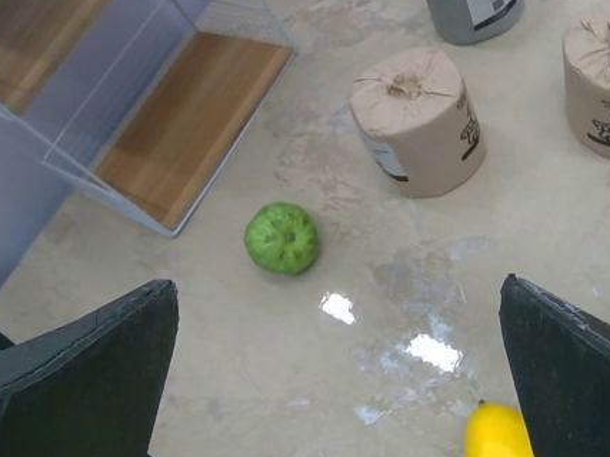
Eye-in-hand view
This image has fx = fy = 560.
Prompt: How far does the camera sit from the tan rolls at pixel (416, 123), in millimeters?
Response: 487 millimeters.

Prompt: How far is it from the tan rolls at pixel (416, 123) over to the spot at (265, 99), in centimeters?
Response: 30.7 centimeters.

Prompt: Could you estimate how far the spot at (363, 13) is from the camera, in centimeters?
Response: 74.4 centimeters.

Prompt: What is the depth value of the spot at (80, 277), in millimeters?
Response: 730 millimeters.

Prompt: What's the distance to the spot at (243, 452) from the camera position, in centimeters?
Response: 53.5 centimeters.

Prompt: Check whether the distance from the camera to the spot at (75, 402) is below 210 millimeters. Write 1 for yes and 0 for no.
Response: 1

